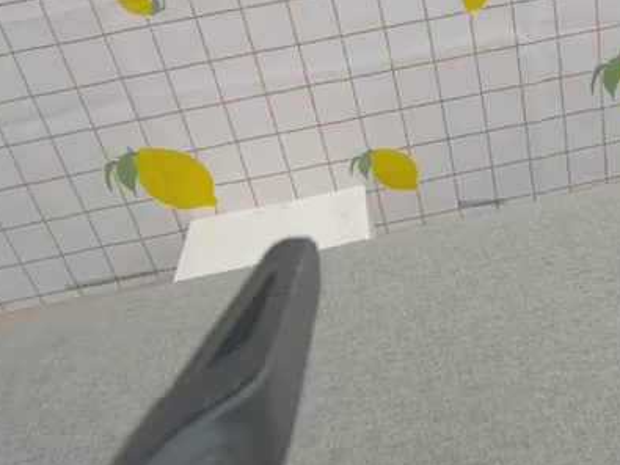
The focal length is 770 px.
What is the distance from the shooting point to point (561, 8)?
2.784 ft

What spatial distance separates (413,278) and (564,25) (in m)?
0.592

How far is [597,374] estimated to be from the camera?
0.952 ft

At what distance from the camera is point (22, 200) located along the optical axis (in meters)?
0.979

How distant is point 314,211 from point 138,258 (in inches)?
9.56

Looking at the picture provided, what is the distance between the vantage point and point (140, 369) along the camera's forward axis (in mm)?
385

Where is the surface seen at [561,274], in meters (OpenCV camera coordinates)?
(0.121, 0.020, 0.358)

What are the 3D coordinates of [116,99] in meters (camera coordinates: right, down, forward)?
(-0.215, -0.153, 0.911)

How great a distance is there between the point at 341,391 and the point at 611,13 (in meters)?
0.705

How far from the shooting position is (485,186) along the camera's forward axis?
0.966m

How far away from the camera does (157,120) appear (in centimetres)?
92.3

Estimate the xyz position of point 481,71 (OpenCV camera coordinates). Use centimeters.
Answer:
(20.3, -19.4, 88.9)

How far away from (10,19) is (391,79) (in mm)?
415

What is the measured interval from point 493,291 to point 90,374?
199mm

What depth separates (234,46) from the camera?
875mm

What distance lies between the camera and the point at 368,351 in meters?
0.345

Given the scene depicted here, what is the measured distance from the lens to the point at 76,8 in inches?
33.74
